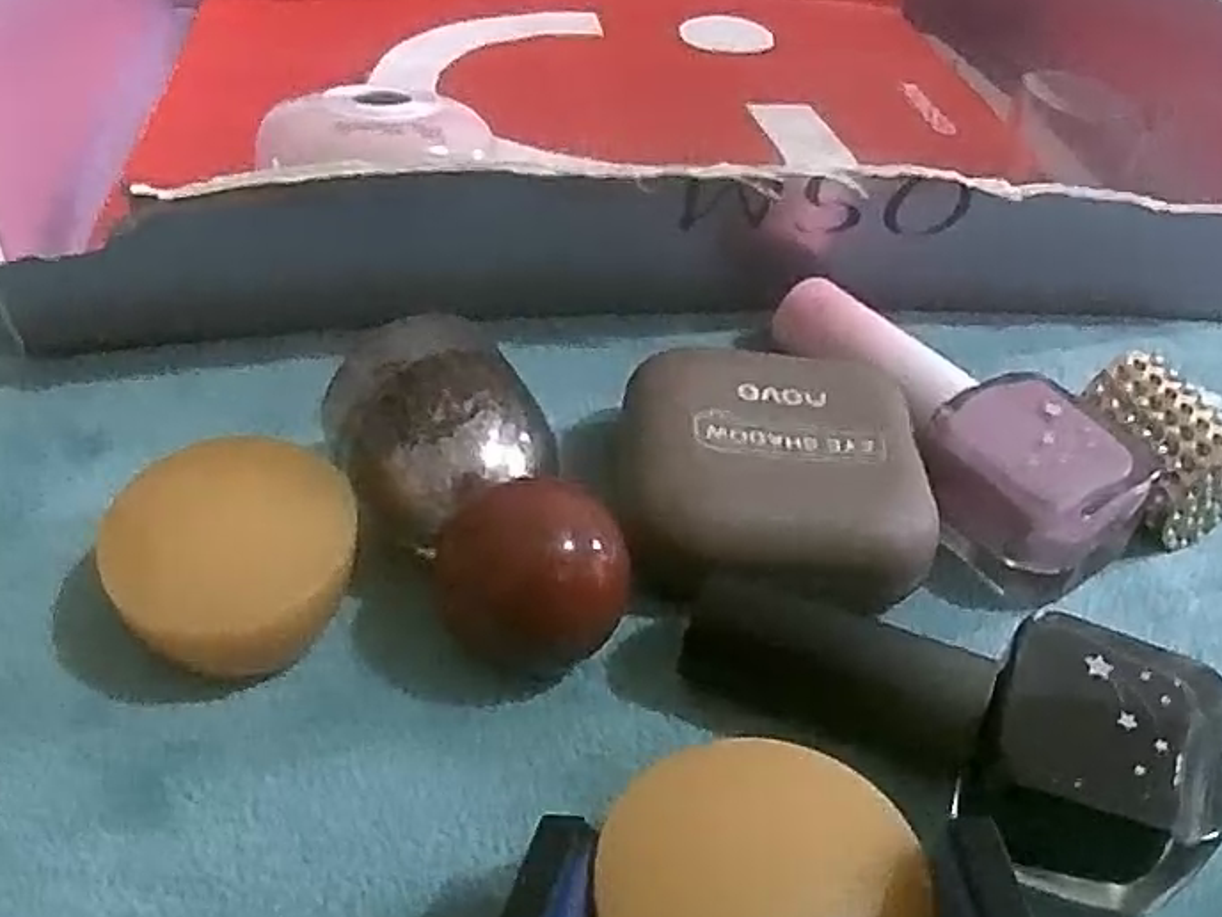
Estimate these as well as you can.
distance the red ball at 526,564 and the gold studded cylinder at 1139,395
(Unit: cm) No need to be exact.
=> about 12 cm
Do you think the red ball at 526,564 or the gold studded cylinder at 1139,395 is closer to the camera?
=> the red ball
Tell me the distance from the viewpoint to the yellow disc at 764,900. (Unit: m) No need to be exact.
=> about 0.11 m
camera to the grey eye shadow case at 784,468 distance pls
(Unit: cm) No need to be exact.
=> about 16 cm
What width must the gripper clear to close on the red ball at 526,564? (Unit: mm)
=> about 26 mm
